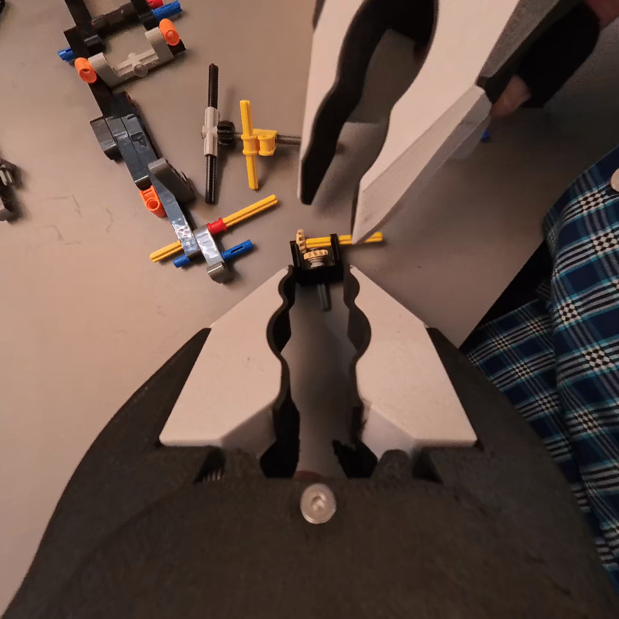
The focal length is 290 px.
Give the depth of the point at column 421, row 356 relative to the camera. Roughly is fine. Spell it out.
Eight centimetres
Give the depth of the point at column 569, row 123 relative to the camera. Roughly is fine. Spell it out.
Fifteen centimetres
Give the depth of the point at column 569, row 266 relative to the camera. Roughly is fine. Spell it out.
Twelve centimetres
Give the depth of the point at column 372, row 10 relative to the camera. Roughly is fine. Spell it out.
Ten centimetres
